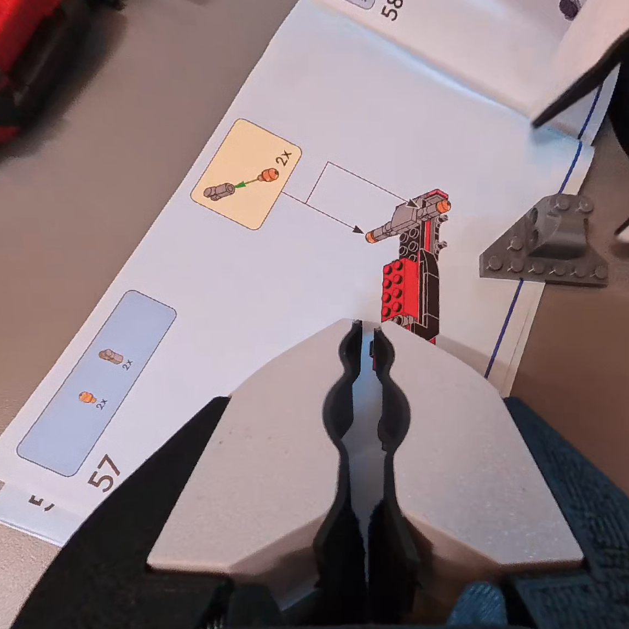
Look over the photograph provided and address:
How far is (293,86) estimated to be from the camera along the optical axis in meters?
0.175

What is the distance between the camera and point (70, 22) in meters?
0.167

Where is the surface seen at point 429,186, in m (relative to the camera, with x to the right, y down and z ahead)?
(0.044, -0.046, 0.164)

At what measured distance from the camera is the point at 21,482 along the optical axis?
13.0 centimetres

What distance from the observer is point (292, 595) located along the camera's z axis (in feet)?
0.219

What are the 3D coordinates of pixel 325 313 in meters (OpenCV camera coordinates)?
(0.006, 0.001, 0.148)

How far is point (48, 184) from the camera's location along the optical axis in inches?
6.31

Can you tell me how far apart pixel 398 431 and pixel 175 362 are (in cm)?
7.6

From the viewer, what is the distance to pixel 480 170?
0.166 meters

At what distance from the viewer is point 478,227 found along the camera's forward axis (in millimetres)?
159

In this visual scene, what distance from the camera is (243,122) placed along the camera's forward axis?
0.170m

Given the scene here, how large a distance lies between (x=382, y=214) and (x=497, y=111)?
67 millimetres

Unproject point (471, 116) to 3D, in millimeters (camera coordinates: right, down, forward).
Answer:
(63, -76, 174)

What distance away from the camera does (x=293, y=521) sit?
2.65 inches
